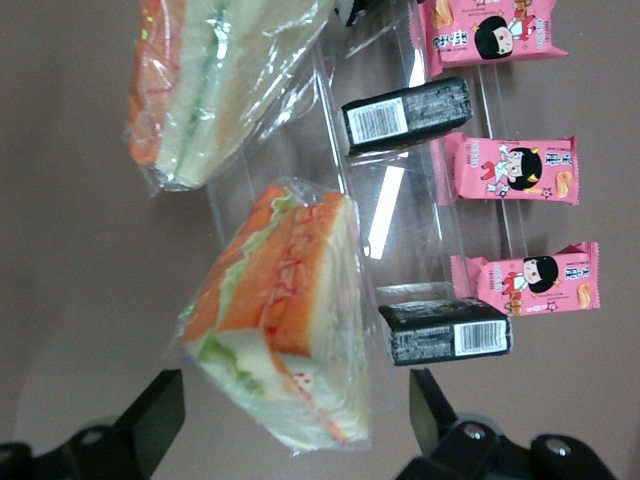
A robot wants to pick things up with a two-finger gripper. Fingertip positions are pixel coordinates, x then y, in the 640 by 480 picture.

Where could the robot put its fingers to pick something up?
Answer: [[382, 84], [402, 165]]

